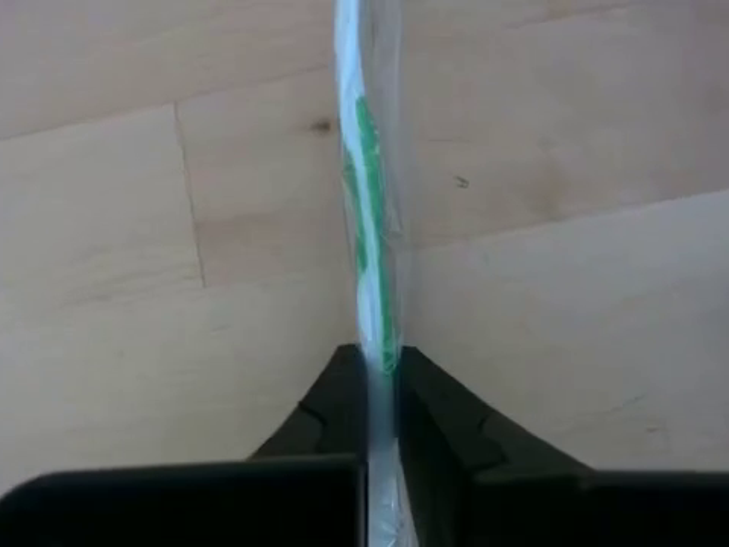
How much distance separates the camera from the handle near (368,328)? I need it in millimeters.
about 105 mm

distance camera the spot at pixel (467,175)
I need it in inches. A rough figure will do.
about 4 in

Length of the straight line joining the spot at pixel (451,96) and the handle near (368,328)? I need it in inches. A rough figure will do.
about 2 in

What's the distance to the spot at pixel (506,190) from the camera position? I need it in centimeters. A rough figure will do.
about 11 cm

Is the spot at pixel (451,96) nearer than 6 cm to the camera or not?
no

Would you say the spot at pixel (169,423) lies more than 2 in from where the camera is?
yes

